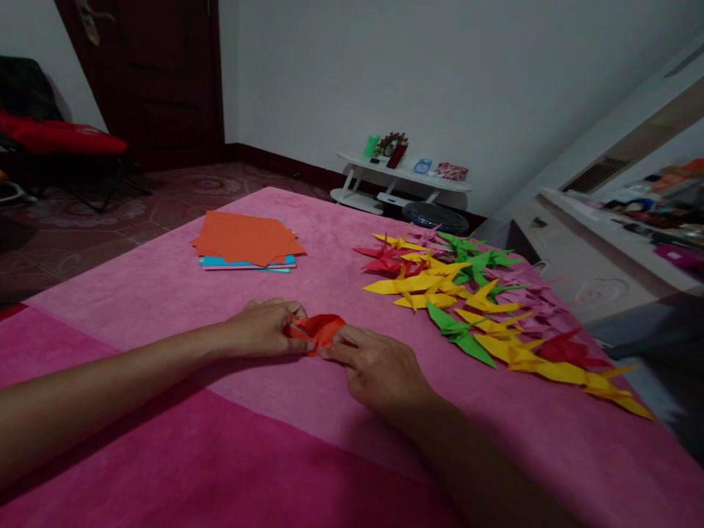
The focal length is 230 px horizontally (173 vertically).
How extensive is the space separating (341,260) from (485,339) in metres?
0.278

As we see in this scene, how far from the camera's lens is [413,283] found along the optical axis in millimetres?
417

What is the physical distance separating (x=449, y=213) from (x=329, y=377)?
126.7 cm

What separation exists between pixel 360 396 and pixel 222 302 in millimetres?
220

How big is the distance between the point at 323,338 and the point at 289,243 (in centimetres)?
24.8

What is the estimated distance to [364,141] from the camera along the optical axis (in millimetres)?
1820

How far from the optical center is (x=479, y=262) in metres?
0.534

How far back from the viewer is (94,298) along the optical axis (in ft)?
0.754

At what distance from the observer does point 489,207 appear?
194.7 centimetres

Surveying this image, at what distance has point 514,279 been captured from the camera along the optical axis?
541mm

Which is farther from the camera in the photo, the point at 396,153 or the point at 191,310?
the point at 396,153

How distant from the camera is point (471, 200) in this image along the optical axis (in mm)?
2004

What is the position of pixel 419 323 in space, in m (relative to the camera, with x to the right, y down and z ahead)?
(0.102, 0.124, 0.382)

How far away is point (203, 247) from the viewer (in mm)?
356

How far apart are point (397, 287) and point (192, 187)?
2.051m

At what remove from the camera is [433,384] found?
29.9cm

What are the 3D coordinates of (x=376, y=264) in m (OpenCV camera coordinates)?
(0.042, 0.001, 0.447)

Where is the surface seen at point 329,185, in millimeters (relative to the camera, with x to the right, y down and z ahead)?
(-265, -1137, 2439)

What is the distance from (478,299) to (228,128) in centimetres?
276.2

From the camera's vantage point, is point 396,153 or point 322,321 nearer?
point 322,321
